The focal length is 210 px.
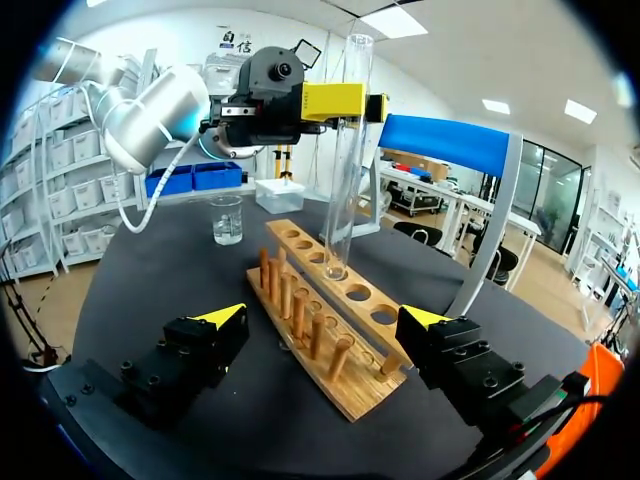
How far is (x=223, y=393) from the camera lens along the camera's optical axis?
0.134 meters

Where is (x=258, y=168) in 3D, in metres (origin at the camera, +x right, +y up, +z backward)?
(-0.711, 0.701, -2.133)

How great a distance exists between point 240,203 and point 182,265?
0.511 ft

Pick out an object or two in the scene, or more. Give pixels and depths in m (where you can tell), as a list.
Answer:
- wooden rack [345,385]: 0.151 m
- clear glass test tube [345,170]

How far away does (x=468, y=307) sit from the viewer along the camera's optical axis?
0.264m

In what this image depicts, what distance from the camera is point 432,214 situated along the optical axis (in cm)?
356.8

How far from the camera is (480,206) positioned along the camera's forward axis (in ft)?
4.355

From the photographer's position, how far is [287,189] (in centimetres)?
54.1

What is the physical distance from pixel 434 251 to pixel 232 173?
1.586m

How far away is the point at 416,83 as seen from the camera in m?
3.102

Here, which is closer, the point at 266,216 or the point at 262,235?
the point at 262,235

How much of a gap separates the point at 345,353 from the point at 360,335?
100 millimetres

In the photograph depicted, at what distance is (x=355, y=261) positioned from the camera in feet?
1.233

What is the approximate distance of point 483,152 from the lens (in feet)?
0.669

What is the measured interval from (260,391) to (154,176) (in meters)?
1.960

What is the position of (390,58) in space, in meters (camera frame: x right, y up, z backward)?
(1.083, 2.858, -2.437)

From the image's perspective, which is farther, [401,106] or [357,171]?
[401,106]
